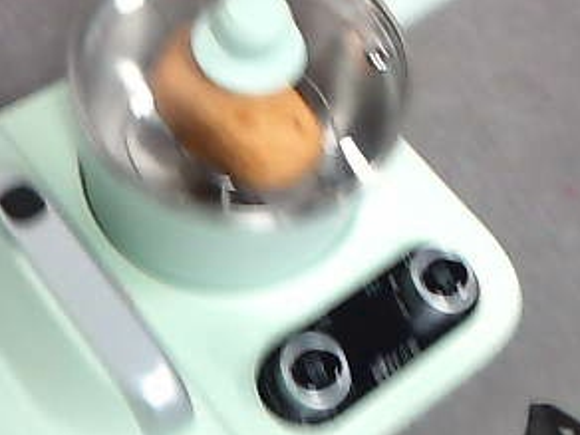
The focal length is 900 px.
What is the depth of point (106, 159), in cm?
38.7
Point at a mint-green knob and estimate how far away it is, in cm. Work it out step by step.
Pixel: (249, 42)
Edges: (197, 63), (292, 22)
Apparent size = √((292 - 197)² + (63 - 22)²) = 103 px
Physical size ≈ 4.4 cm
Depth = focal length · physical size / apparent size = 900 · 4.4 / 103 = 38.4 cm
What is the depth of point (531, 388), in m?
0.512
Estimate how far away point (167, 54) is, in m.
0.424
